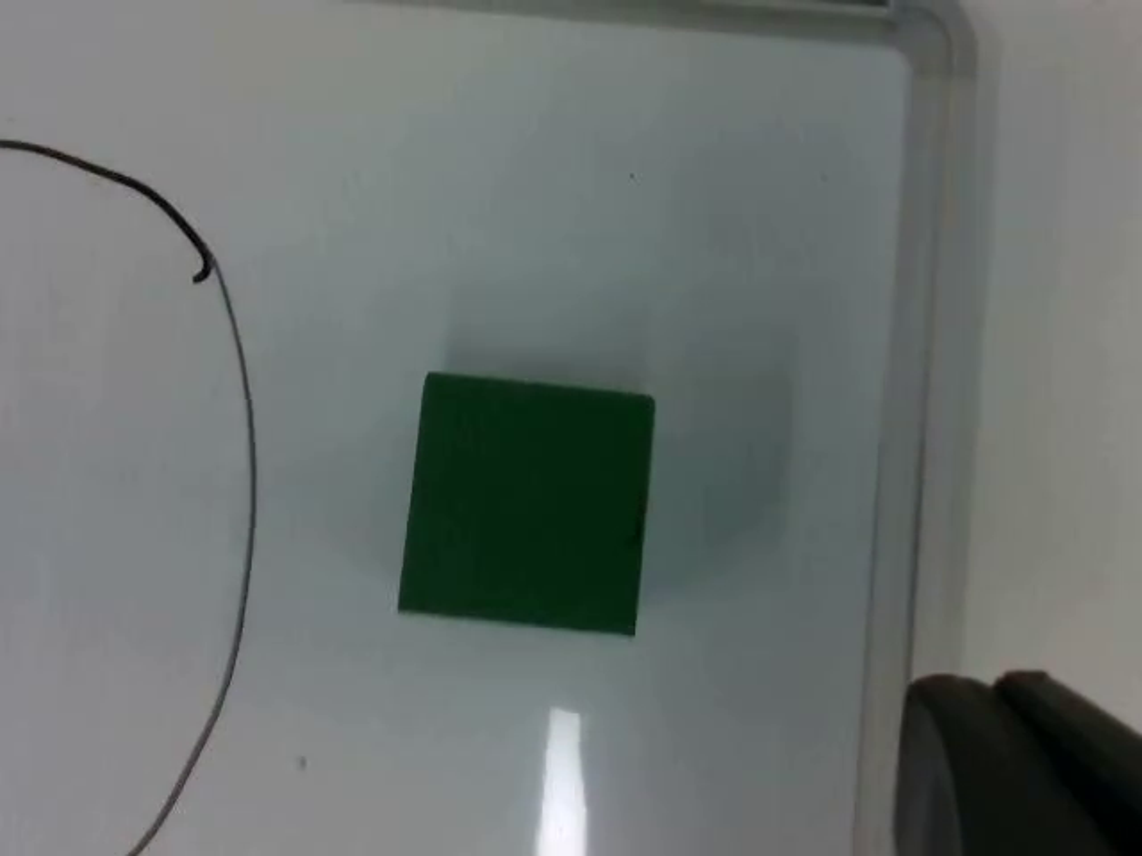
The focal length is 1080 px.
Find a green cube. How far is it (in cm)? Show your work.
Location: (532, 471)
Edge pixels: (516, 621), (542, 383)
Apparent size = sqrt((542 - 516)^2 + (621 - 383)^2) = 239 px
Actual size ≈ 4.9 cm
Depth = focal length * actual size / apparent size = 1080 * 4.9 / 239 = 22.1 cm
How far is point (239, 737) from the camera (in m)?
0.27
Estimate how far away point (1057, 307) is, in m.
0.28
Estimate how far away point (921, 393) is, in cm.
27.4
